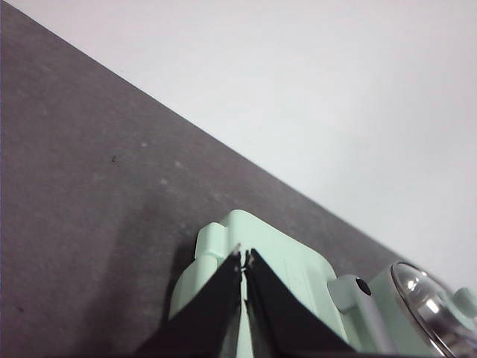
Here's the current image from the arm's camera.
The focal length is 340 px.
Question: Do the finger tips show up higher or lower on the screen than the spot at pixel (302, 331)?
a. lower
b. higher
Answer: b. higher

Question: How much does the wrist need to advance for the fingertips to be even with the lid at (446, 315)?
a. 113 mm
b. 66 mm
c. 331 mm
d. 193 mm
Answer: d. 193 mm

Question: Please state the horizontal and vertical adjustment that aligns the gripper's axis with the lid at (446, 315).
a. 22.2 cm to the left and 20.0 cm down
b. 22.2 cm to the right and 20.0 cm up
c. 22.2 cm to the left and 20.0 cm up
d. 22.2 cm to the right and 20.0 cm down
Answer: d. 22.2 cm to the right and 20.0 cm down

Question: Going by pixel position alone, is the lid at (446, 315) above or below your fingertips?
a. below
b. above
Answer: a. below

